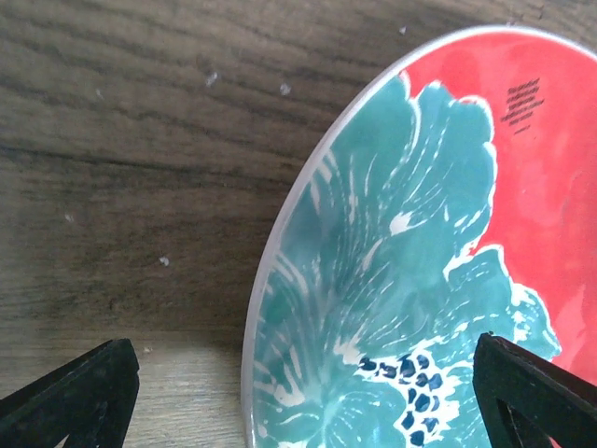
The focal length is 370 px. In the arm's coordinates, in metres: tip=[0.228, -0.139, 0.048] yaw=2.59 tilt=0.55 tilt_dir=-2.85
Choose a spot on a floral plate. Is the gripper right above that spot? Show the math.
Floral plate: pixel (434, 228)
Going straight down, the gripper lands at: (293, 349)
Offset right in the picture: about 0.059 m
Offset up in the picture: about 0.033 m
Picture right, in the arm's axes = (cos(yaw), sin(yaw)) = (cos(2.59), sin(2.59)) = (-0.852, 0.524)
Picture up, in the arm's axes = (-sin(yaw), cos(yaw)) = (-0.524, -0.852)
Move = offset right * picture right + offset up * picture up = 0.059 * (-0.852, 0.524) + 0.033 * (-0.524, -0.852) = (-0.068, 0.003) m
Target = tip + move = (0.228, -0.139) + (-0.068, 0.003) = (0.160, -0.136) m
Length of the move = sqrt((-0.068)^2 + 0.003^2) = 0.068 m
Lined up (within 0.02 m)? 0.068 >= 0.02, so no
